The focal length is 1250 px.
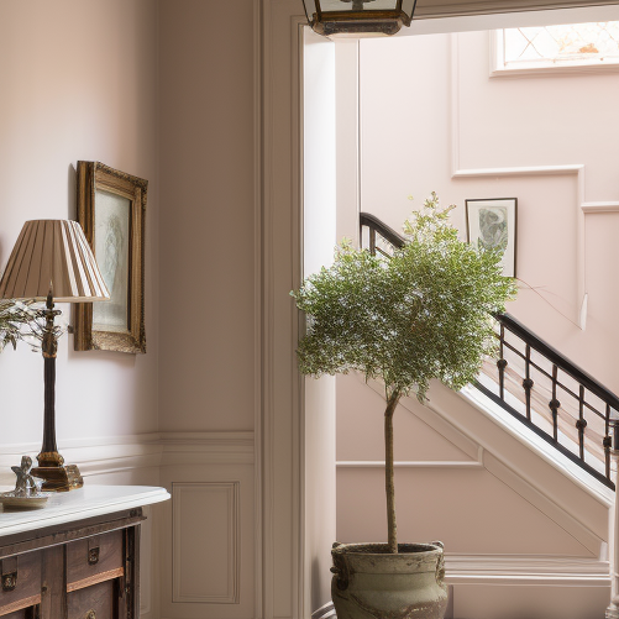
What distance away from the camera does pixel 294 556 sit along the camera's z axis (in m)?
5.53

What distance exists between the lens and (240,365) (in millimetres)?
5658

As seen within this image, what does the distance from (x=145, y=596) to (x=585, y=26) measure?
21.0 ft

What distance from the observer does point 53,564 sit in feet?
10.9

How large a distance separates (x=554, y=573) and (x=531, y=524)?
31cm

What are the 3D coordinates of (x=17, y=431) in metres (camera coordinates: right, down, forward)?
(-1.03, 0.43, 4.36)

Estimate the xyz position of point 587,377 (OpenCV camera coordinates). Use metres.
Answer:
(1.78, 0.44, 8.11)

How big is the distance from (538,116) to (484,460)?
142 inches

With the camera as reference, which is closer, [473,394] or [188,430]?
[188,430]

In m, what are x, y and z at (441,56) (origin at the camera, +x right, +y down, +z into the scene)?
(1.05, -2.02, 10.20)

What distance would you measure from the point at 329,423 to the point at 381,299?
32.9 inches

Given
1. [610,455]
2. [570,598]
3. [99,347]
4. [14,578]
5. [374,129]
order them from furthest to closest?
[374,129] → [610,455] → [570,598] → [99,347] → [14,578]

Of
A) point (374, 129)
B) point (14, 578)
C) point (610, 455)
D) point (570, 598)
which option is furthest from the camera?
point (374, 129)

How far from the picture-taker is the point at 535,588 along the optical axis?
286 inches

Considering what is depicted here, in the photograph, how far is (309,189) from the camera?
579cm

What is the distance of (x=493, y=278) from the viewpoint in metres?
5.71

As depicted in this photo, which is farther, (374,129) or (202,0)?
(374,129)

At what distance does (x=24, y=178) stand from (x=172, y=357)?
58.2 inches

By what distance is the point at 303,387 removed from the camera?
5.58 metres

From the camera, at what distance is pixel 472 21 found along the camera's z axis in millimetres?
5684

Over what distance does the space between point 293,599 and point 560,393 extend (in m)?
4.82

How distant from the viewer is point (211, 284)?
224 inches

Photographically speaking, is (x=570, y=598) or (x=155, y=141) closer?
(x=155, y=141)
